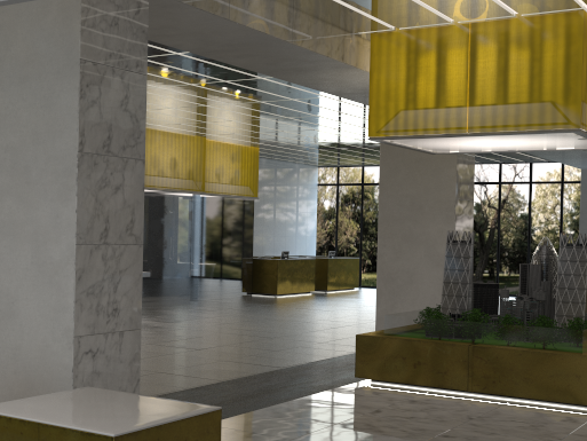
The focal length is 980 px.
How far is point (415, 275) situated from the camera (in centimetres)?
2330

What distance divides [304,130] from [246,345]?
40.0ft

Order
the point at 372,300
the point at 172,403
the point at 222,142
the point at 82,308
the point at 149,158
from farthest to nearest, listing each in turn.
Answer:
the point at 372,300
the point at 222,142
the point at 149,158
the point at 82,308
the point at 172,403

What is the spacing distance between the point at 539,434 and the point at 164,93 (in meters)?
13.1

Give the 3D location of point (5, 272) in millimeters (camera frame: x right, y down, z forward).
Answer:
(-3172, 583, 10761)

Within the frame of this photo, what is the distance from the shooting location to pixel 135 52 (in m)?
11.4

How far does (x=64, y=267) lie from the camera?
10427 millimetres

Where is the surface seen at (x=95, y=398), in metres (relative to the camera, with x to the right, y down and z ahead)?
(-1.55, 1.45, 7.87)

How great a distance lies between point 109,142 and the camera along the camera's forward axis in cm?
1093

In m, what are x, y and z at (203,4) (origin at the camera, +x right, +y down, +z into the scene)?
(-1.12, -2.77, 12.85)

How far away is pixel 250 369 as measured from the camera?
18750mm

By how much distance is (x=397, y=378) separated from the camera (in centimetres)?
1759

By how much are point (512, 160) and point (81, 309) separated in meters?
38.5

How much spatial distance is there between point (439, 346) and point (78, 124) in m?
8.82

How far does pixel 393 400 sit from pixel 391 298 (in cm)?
731

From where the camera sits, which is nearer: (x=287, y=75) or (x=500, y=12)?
(x=500, y=12)

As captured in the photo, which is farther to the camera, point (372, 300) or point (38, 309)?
point (372, 300)

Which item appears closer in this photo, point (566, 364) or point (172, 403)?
point (172, 403)

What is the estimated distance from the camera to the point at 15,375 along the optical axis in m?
10.7

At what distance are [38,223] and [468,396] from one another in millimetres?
8972

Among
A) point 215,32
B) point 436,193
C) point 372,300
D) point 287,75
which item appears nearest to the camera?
point 215,32

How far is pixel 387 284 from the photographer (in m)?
23.5

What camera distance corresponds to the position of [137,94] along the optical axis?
11469 mm
